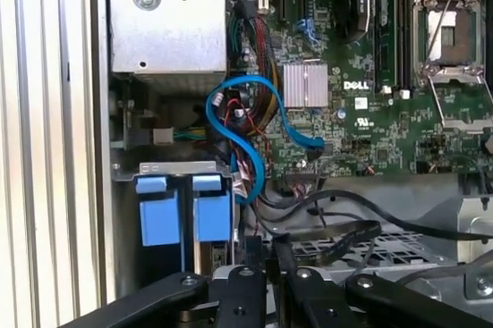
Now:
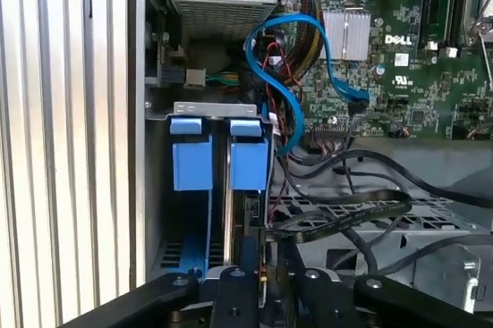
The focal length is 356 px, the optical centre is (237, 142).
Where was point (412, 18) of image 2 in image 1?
[367, 65]
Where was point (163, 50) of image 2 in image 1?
[129, 115]
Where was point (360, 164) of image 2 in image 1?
[333, 203]
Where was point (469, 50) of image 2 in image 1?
[421, 91]
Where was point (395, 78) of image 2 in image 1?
[356, 120]
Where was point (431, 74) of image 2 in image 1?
[390, 115]
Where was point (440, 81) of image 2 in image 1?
[399, 121]
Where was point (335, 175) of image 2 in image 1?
[310, 216]
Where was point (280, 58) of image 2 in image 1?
[243, 111]
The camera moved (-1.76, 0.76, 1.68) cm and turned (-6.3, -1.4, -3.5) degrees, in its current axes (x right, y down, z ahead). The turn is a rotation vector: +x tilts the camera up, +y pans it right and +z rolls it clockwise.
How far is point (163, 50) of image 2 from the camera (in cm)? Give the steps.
In image 1: (129, 115)
Lens distortion: small
Without the rotation = (129, 115) rotated by (6.3, 1.4, 3.5) degrees = (140, 69)
Disparity in x = 140 - 163 = -23 px
Pixels from centre = 140 - 237 = -97 px
Depth = (focal length · move right - pixels from centre · move ahead) / disparity = (356 · (-1.76) - (-97) · 1.68) / (-23) = (-626.56 - (-162.96)) / (-23) = -463.6 / (-23) = 20.2 cm
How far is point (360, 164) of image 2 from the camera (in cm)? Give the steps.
In image 1: (333, 203)
Lens distortion: small
Without the rotation = (333, 203) rotated by (6.3, 1.4, 3.5) degrees = (338, 170)
Disparity in x = 338 - 360 = -22 px
Pixels from centre = 338 - 237 = 101 px
Depth = (focal length · move right - pixels from centre · move ahead) / disparity = (356 · (-1.76) - 101 · 1.68) / (-22) = (-626.56 - 169.68) / (-22) = -796.24 / (-22) = 36.2 cm
